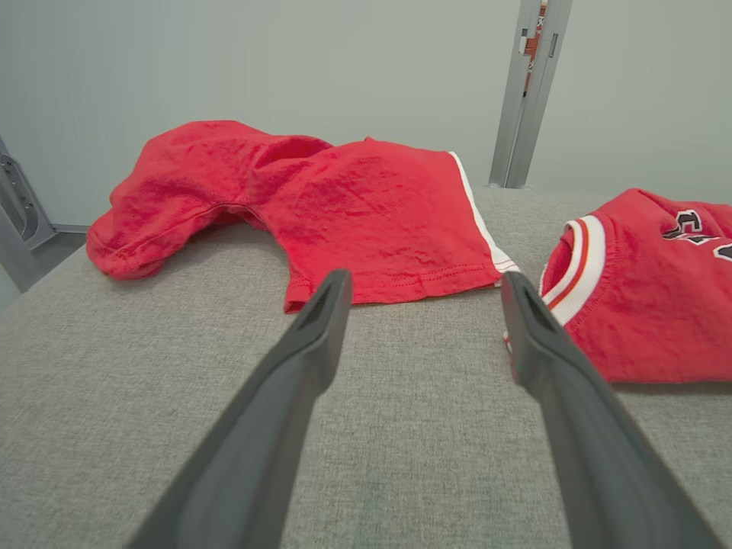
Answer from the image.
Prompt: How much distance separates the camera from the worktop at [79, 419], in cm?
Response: About 19.6 centimeters

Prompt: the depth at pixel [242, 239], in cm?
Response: About 30.8 centimeters

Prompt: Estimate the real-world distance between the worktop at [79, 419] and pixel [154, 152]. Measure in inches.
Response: About 7.5 inches

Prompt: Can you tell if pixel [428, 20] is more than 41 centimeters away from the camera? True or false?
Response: True

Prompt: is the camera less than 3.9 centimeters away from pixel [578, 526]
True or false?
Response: False

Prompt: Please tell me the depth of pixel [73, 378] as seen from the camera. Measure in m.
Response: About 0.217 meters

